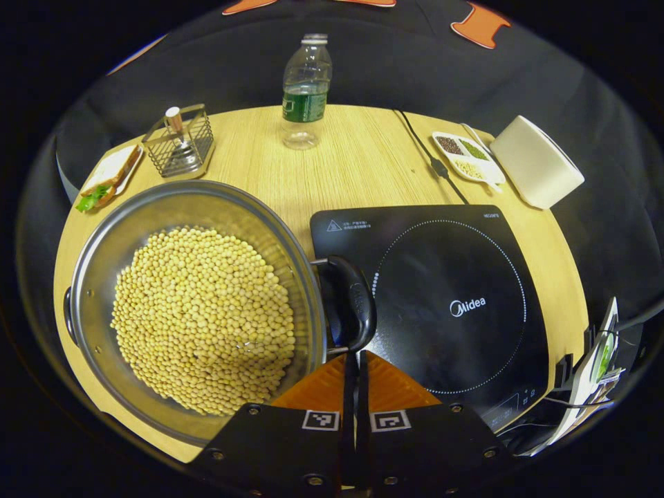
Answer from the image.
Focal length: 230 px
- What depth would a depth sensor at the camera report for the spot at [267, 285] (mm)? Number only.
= 190
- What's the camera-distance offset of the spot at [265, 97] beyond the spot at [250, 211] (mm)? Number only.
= 185
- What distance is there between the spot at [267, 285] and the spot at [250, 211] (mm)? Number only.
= 75
